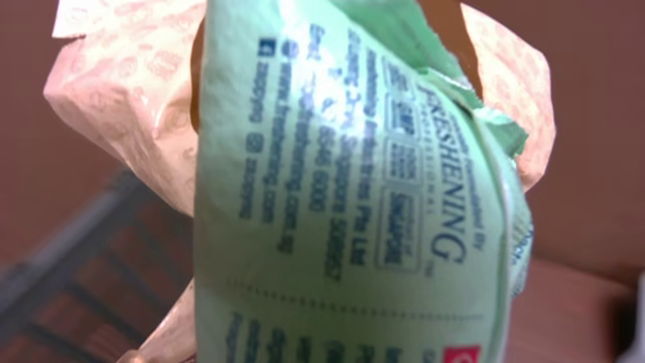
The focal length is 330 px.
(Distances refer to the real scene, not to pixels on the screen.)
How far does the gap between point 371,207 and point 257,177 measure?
24mm

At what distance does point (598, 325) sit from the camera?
1.567 ft

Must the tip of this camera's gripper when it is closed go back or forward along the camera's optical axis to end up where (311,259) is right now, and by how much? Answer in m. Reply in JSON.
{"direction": "back", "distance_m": 0.030}

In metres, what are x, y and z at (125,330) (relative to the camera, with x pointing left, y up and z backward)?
(0.212, -0.158, -0.346)

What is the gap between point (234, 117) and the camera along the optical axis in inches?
2.67

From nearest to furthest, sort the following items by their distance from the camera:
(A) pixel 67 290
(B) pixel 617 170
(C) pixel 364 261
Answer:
(C) pixel 364 261
(A) pixel 67 290
(B) pixel 617 170

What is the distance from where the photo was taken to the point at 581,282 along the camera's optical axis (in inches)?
20.53

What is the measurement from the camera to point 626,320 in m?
0.481

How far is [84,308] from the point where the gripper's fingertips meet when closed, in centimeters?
30.3

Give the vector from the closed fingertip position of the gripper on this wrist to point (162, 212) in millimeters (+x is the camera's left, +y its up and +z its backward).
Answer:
(175, 1, -261)

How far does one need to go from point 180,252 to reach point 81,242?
0.441ft

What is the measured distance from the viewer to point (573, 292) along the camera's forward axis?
1.677 ft

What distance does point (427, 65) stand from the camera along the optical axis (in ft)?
0.252

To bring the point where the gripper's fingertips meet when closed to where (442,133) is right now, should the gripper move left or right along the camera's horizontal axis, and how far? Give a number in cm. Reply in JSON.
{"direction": "right", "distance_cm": 2.7}

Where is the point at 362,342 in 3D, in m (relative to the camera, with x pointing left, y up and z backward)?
(-0.008, -0.032, -0.065)

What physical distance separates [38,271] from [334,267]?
294 millimetres

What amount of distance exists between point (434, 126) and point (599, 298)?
62.2cm

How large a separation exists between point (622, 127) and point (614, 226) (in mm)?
171

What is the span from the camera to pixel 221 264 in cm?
6.7

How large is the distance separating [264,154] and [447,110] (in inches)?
1.64

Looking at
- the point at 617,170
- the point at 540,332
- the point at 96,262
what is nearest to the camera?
the point at 96,262

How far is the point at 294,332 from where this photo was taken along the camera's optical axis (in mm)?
64

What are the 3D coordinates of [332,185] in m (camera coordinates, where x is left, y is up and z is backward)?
(-0.002, -0.001, -0.067)

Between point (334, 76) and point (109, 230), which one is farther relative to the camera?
point (109, 230)

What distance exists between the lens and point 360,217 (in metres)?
0.067

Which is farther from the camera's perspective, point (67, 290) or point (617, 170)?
point (617, 170)

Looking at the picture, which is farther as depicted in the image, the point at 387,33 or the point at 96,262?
the point at 96,262
